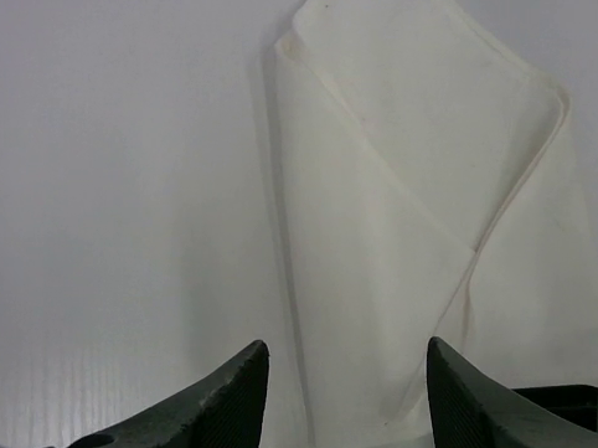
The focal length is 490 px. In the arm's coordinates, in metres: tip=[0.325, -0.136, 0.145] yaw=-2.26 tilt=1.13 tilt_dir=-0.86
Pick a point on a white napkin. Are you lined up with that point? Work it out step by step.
White napkin: pixel (436, 209)
Going straight down, the gripper lands at: (265, 373)
Offset right in the image ≈ 0.111 m
Offset up in the image ≈ 0.110 m
Image right, in the arm's axes = (cos(yaw), sin(yaw)) = (cos(-2.26), sin(-2.26)) = (-0.636, -0.772)
Image up, in the arm's axes = (-sin(yaw), cos(yaw)) = (0.772, -0.636)
Move = offset right × image right + offset up × image up = 0.111 × (-0.636, -0.772) + 0.110 × (0.772, -0.636) = (0.014, -0.156) m
New position = tip + move = (0.325, -0.136) + (0.014, -0.156) = (0.339, -0.292) m
Length of the move = √(0.014² + (-0.156)²) = 0.157 m
Lined up (within 0.02 m)? 0.157 ≥ 0.02, so no
